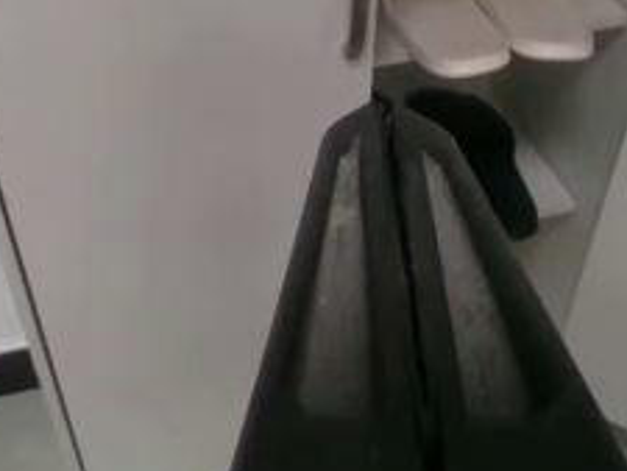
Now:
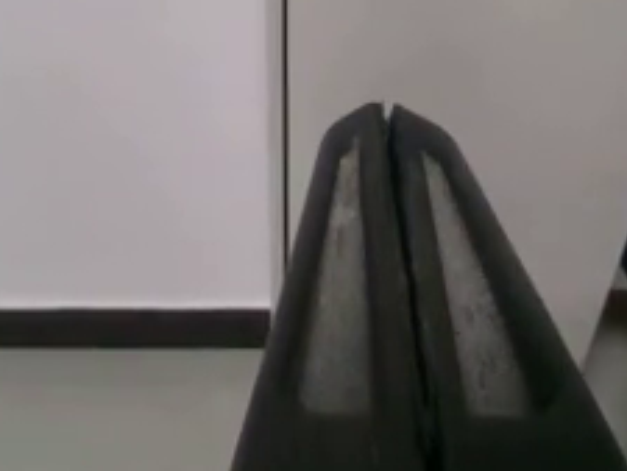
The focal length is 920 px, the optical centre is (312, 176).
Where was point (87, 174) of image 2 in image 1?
out of view
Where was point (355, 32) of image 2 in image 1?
[33, 54]
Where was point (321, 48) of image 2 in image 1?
[2, 76]
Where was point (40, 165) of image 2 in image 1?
out of view
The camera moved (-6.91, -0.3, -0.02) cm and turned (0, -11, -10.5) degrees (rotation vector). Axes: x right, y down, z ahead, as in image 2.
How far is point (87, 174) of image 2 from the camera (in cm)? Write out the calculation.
Same point in image 1: out of view, so can't triangulate
Depth by eye ≈ 104.7 cm
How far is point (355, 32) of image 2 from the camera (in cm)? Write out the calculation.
Same point in image 1: (33, 54)
Lens distortion: small
Corrected for the turn = (33, 54) rotated by (0, 11, 10.5) degrees = (242, 27)
Parallax in x = 242 − 355 = -113 px
Pixels from centre = 242 − 312 = -70 px
Depth = (focal length × move right − pixels from centre × move ahead) / parallax = (920 × (-6.91) − (-70) × (-0.02)) / (-113) = (-6357.2 − 1.4) / (-113) = -6358.6 / (-113) = 56.3 cm
